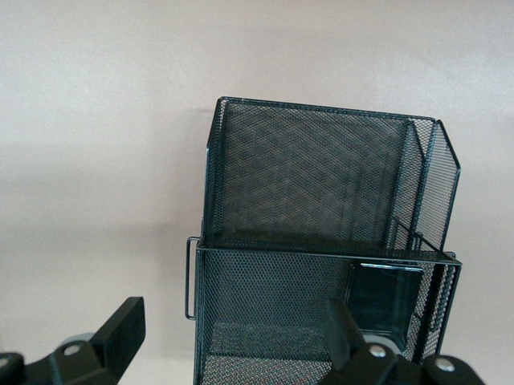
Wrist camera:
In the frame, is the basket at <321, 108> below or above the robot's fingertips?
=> above
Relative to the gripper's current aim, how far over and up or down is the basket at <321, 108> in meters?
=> 0.087 m right, 0.136 m up
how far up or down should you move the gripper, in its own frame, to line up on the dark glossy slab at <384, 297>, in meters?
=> 0.061 m down
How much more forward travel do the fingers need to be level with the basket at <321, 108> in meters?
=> roughly 0.221 m
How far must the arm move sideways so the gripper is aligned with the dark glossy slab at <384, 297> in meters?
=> 0.138 m right
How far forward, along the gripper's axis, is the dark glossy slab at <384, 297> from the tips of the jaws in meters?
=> roughly 0.140 m
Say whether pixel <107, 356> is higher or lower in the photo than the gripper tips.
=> lower
